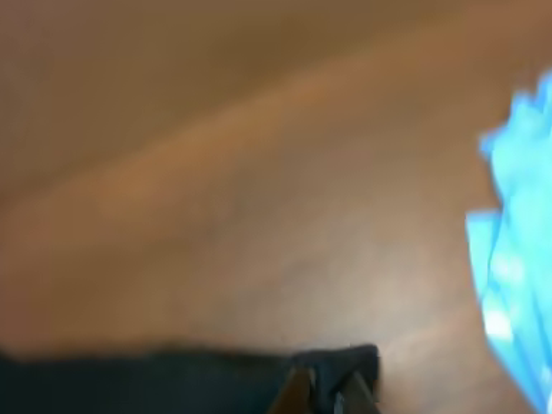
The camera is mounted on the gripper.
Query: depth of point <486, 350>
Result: Roughly 44.9 centimetres
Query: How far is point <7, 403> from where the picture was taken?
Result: Roughly 58.7 centimetres
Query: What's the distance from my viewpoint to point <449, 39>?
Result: Roughly 60.0 centimetres
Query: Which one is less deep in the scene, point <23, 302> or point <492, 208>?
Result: Point <492, 208>
